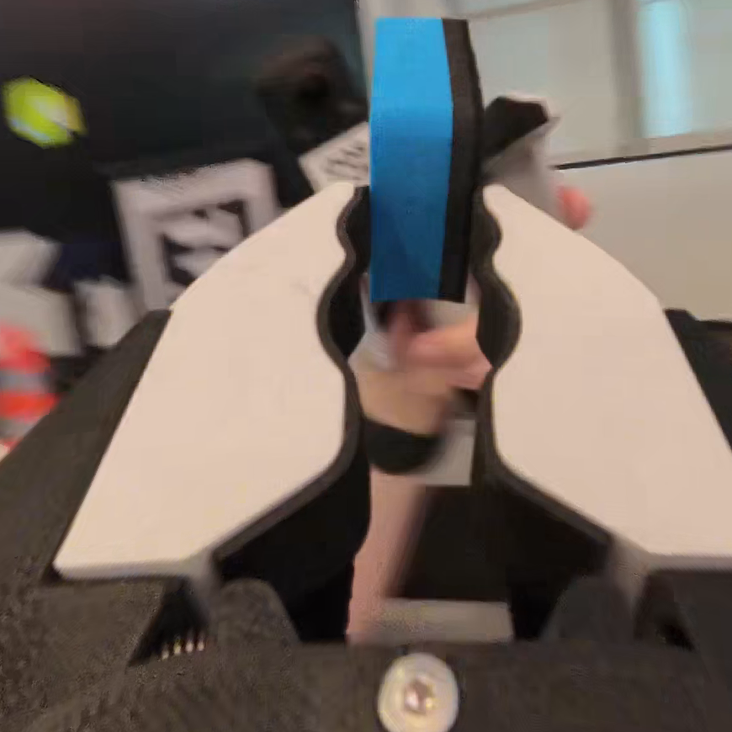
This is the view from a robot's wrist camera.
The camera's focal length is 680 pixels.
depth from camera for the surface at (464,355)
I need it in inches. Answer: Close to 10.3 in.
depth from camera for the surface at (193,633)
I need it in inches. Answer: Close to 2.9 in.
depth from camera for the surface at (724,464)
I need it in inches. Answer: Close to 2.9 in.
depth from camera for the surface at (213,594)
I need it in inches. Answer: Close to 2.8 in.
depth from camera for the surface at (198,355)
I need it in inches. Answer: Close to 3.6 in.
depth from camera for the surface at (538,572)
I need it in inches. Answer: Close to 3.1 in.
